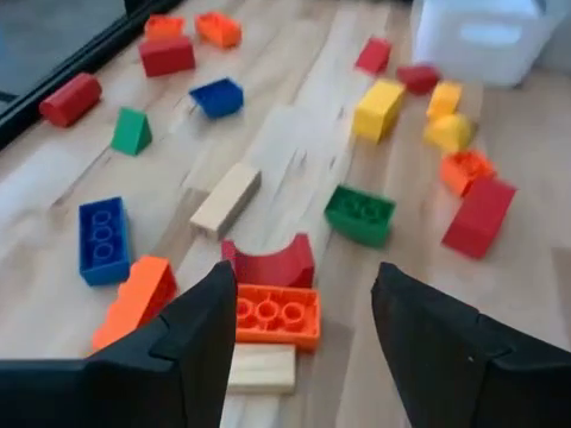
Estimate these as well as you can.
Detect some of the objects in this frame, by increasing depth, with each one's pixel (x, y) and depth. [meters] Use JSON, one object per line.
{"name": "natural wooden block", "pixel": [255, 369], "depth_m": 0.219}
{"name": "orange toy brick", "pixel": [151, 284], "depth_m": 0.237}
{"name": "orange toy brick", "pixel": [267, 314], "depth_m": 0.241}
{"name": "red arch block", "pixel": [293, 266], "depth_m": 0.258}
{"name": "red rectangular block", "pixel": [478, 220], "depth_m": 0.272}
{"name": "blue toy brick", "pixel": [105, 253], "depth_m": 0.272}
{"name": "green curved brick", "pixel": [364, 218], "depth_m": 0.286}
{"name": "natural wooden block", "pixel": [227, 200], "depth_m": 0.306}
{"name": "orange toy brick", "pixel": [459, 170], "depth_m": 0.318}
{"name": "yellow block", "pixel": [451, 132], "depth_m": 0.357}
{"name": "green triangular block", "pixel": [132, 132], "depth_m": 0.360}
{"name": "yellow block", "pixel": [378, 108], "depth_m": 0.361}
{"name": "yellow block", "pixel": [446, 95], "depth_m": 0.377}
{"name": "red cylinder block", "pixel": [70, 101], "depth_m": 0.385}
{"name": "blue toy brick", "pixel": [221, 98], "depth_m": 0.389}
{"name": "white plastic container", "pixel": [489, 42], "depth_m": 0.405}
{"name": "red rectangular block", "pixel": [162, 57], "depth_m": 0.444}
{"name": "orange toy brick", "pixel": [157, 26], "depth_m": 0.491}
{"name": "orange toy brick", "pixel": [218, 29], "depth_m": 0.491}

